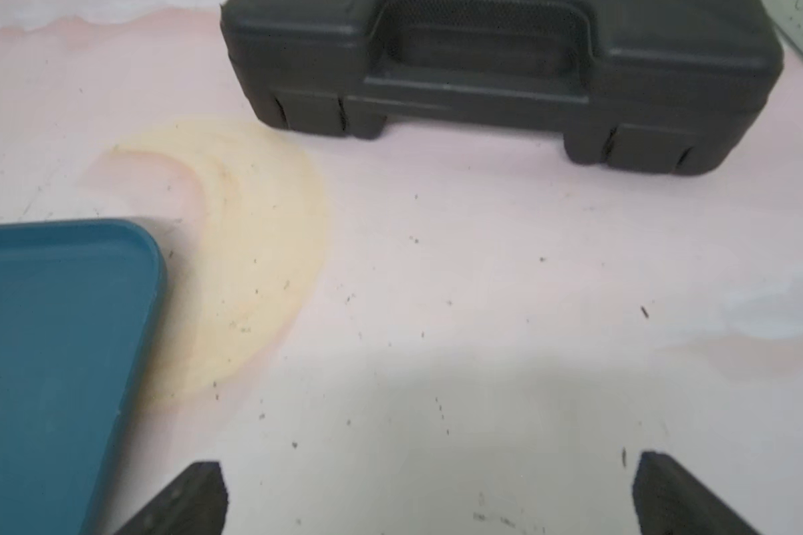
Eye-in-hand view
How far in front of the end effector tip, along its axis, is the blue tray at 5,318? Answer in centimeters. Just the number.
8.0
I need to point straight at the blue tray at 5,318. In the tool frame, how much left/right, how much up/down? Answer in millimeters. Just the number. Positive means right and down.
-167, 22
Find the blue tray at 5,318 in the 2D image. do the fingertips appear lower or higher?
lower
